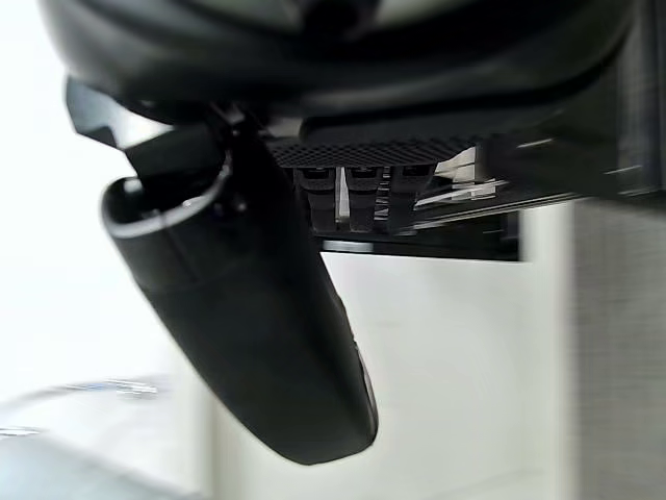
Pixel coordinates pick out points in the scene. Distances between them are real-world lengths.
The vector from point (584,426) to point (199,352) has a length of 88.6cm.
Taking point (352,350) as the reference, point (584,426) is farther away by 58.3cm.
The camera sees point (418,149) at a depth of 8.0cm.
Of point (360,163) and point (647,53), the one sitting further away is point (647,53).
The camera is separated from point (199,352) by 6.3cm.
